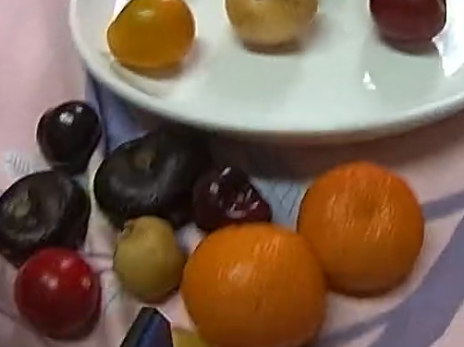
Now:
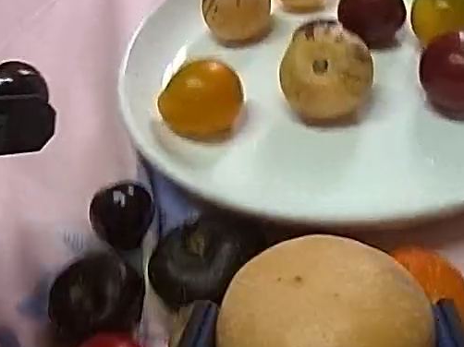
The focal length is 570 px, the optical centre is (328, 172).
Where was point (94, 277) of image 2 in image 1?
[39, 195]
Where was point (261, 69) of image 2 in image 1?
[211, 0]
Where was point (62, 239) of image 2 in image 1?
[7, 162]
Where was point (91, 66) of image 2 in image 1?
out of view
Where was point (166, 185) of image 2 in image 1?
[114, 102]
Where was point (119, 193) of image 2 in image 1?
[66, 113]
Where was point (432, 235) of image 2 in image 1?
[380, 152]
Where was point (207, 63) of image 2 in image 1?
out of view
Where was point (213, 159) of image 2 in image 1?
[162, 82]
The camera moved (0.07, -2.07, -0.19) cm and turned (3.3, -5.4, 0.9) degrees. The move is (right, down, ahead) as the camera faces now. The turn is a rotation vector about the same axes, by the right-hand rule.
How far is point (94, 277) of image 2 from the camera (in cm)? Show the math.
Match in image 1: (39, 195)
Lens distortion: too large to triangulate
Depth ≈ 21.7 cm
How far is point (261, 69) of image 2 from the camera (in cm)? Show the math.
Match in image 1: (211, 0)
Lens distortion: too large to triangulate
Depth ≈ 32.4 cm
